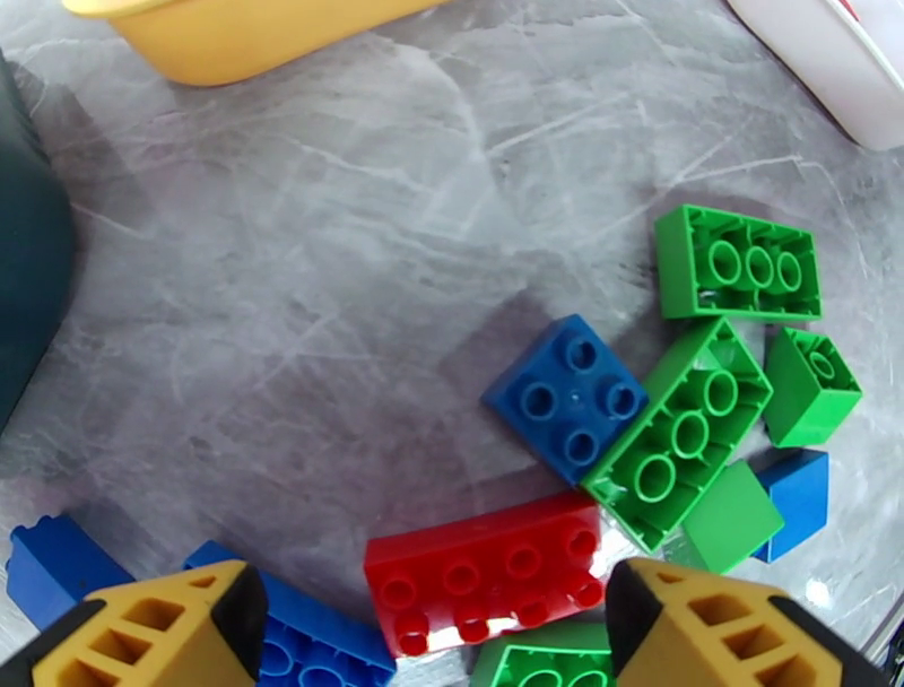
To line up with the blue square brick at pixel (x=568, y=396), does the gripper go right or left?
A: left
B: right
B
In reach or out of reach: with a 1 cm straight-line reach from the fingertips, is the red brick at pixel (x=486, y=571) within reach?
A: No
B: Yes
A
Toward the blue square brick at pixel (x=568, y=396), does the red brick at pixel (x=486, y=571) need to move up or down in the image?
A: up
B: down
A
